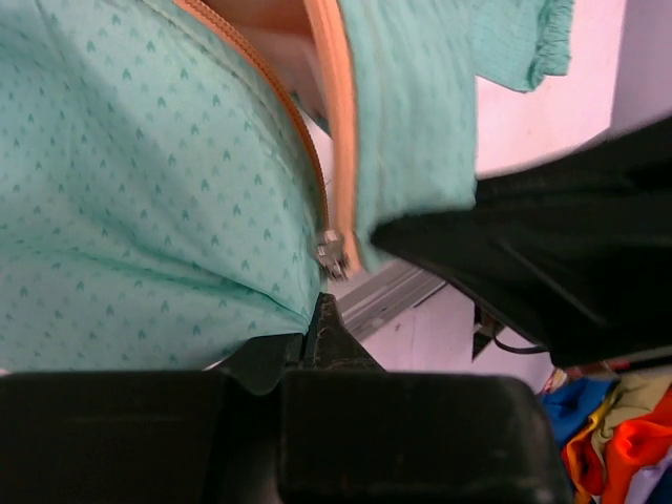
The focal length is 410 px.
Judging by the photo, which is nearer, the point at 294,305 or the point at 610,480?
the point at 294,305

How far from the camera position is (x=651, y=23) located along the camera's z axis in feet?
1.682

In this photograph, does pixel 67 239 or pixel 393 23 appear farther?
pixel 67 239

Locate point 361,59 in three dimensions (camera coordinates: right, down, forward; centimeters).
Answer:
(0.8, -4.6, 9.6)

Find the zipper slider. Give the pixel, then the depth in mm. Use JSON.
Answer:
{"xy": [333, 255], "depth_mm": 125}

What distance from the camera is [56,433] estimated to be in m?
0.032

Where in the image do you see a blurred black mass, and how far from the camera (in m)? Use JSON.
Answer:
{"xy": [546, 264], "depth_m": 0.127}

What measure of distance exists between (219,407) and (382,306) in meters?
0.296

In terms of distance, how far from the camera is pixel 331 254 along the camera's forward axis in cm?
12.5

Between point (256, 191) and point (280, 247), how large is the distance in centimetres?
1.7

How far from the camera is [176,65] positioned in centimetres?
11.3

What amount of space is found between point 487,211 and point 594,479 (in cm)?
67.0

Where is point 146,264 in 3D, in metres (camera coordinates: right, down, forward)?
(-0.056, 0.002, 0.127)

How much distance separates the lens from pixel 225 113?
113 millimetres

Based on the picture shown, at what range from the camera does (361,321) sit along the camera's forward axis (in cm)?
31.9

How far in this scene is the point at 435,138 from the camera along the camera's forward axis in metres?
0.109

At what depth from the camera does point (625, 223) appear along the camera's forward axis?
0.104 meters

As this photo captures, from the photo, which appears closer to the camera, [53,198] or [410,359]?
[53,198]

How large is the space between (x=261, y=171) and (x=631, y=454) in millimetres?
666
